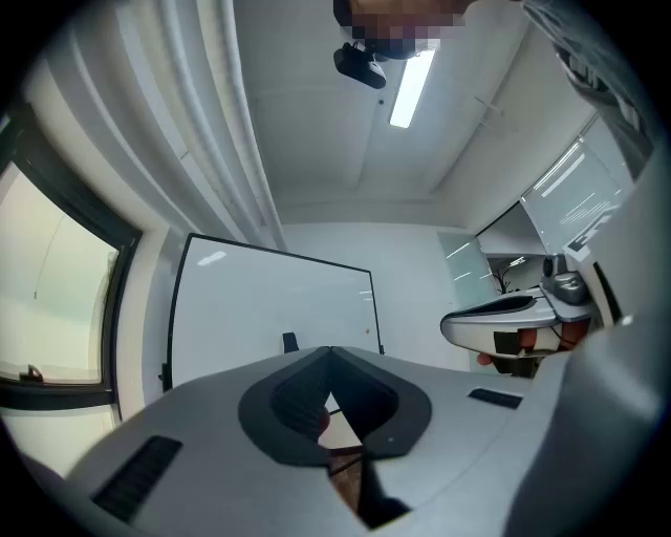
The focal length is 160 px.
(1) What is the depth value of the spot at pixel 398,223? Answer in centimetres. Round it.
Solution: 196 centimetres.
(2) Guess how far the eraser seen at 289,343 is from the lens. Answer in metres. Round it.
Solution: 0.70 metres.
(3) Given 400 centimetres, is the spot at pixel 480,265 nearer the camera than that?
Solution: Yep.
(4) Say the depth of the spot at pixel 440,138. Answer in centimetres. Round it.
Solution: 146 centimetres.
